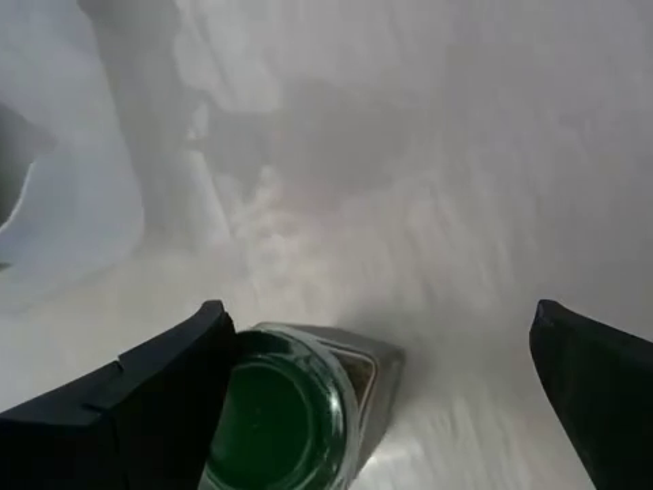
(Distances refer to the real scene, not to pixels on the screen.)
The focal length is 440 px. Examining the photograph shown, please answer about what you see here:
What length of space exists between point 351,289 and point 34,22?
0.260 m

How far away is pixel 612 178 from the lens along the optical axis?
0.609ft

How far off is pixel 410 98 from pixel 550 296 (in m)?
0.112

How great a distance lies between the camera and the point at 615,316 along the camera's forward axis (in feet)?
0.578

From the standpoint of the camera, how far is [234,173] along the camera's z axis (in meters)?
0.228

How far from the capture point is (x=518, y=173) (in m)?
0.195

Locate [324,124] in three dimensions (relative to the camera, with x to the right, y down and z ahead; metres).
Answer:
(-0.001, -0.060, 0.222)

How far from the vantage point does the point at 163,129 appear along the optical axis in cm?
24.3

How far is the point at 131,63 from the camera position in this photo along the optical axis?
0.256 meters

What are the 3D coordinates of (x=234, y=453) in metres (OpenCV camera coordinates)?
(-0.019, 0.044, 0.091)

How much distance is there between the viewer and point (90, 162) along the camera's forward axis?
0.819 ft

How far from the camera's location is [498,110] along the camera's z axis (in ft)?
0.664

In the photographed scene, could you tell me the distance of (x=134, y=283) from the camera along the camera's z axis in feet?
0.755

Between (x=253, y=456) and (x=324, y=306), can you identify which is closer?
(x=253, y=456)

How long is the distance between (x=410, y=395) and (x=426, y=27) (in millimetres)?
177

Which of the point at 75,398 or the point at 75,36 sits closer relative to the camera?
the point at 75,398

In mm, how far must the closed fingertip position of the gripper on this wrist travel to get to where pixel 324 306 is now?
98

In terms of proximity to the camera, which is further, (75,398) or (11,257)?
(11,257)

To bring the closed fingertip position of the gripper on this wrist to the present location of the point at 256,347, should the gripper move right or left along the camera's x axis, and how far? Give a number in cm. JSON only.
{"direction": "left", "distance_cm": 2.9}

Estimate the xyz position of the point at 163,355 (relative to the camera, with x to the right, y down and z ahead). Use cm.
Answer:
(-2.8, 1.9, 7.6)

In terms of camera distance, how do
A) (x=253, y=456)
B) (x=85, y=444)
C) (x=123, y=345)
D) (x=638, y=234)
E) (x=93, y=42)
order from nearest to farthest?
(x=85, y=444)
(x=253, y=456)
(x=638, y=234)
(x=123, y=345)
(x=93, y=42)

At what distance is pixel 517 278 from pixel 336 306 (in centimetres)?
8.1

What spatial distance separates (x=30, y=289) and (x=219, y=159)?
4.99 inches

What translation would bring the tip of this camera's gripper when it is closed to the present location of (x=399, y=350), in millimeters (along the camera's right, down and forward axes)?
(19, 26, 85)

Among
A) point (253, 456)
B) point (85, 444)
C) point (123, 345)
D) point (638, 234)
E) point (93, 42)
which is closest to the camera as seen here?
point (85, 444)

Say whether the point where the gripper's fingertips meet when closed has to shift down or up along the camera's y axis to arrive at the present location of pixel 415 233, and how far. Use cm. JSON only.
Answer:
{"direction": "up", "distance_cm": 2.6}

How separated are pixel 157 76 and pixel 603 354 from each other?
0.253 metres
